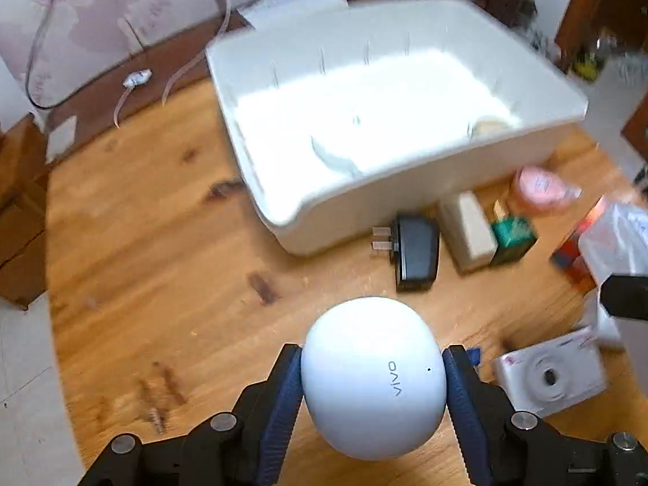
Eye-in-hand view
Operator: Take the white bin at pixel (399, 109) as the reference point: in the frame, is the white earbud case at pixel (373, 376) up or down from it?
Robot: down
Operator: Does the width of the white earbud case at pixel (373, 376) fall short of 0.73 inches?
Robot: no
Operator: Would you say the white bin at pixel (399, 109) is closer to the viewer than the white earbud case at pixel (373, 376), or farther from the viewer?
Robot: farther
